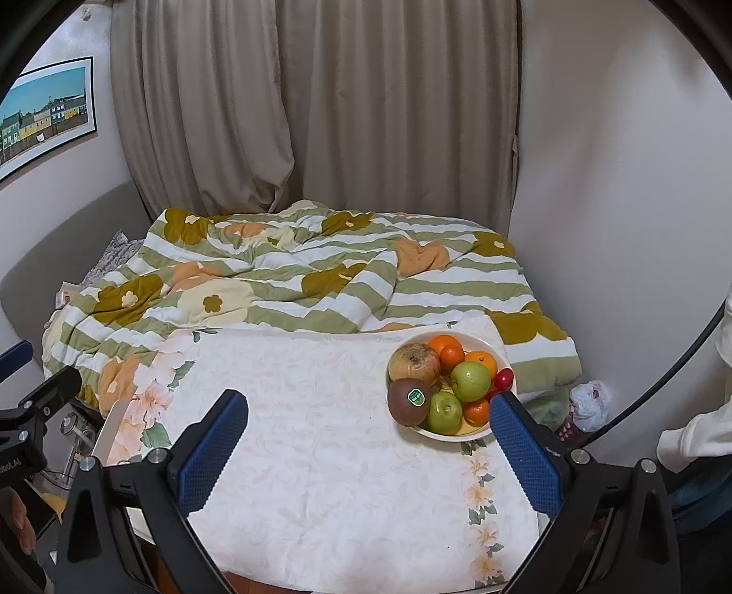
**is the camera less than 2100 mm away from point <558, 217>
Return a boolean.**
true

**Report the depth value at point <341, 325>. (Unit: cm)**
~72.0 cm

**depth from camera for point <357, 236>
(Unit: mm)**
~1189 mm

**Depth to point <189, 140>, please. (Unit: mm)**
~1134 mm

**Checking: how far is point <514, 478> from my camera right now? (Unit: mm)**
~285 mm

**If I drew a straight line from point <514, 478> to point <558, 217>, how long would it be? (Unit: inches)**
~38.3 in

